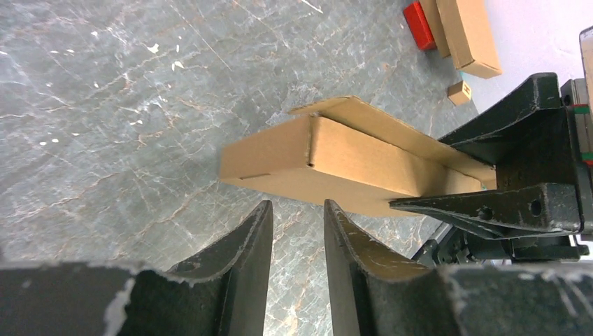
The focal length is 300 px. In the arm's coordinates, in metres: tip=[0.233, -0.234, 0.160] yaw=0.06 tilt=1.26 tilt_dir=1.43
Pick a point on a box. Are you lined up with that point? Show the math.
Box: at (345, 154)
Spot straight below the gripper: (205, 234)
Gap right in the picture: about 0.032 m
Gap up in the picture: about 0.034 m
Picture right, in the arm's axes = (cos(yaw), sin(yaw)) = (cos(0.06), sin(0.06)) = (0.998, 0.060)
Picture up, in the arm's axes = (-sin(yaw), cos(yaw)) = (-0.060, 0.998)
Move = gap right * picture right + gap up * picture up = 0.032 * (0.998, 0.060) + 0.034 * (-0.060, 0.998) = (0.030, 0.036) m
Goal = tip + move = (0.233, -0.234) + (0.030, 0.036) = (0.263, -0.198) m
Length of the move = sqrt(0.030^2 + 0.036^2) = 0.047 m
Lined up (within 0.02 m)? 0.047 >= 0.02, so no
